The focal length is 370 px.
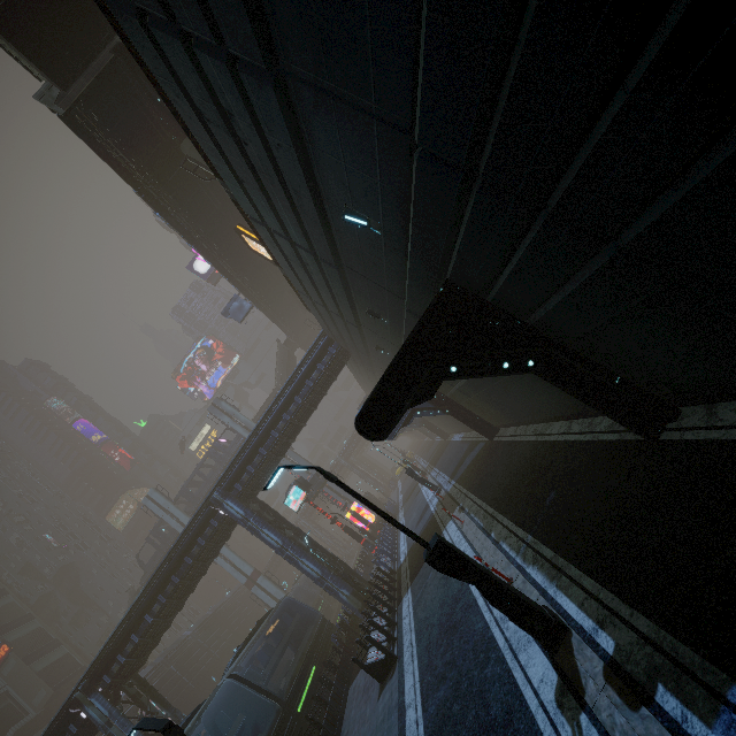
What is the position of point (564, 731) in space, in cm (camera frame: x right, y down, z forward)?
(270, 501, 506)

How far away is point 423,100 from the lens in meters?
4.15

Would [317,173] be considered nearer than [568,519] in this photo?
Yes

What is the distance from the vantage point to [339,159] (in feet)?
21.3

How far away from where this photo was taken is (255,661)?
2700 cm

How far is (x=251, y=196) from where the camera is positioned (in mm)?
10055

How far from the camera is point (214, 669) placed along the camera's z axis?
45781 mm

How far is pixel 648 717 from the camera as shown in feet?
13.6

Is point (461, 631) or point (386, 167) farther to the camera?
point (461, 631)

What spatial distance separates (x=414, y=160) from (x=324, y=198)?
11.4 feet

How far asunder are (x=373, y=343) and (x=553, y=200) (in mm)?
15185

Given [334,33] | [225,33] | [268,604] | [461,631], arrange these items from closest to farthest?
[334,33]
[225,33]
[461,631]
[268,604]

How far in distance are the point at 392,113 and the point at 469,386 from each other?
11165 mm

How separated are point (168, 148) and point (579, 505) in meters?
25.2

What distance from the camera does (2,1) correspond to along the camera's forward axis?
44.8 feet

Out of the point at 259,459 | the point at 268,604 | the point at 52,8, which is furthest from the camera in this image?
the point at 268,604

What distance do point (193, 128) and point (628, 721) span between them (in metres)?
12.6

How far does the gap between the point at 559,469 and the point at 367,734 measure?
10.1 meters

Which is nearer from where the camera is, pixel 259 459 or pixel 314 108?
pixel 314 108

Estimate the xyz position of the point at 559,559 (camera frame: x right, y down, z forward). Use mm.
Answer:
(3898, 3898, 7492)

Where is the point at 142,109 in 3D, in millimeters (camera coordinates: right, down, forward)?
(-11187, -12782, 18219)

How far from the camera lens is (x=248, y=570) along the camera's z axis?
44.7 m

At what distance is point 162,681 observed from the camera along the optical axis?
40.2 meters
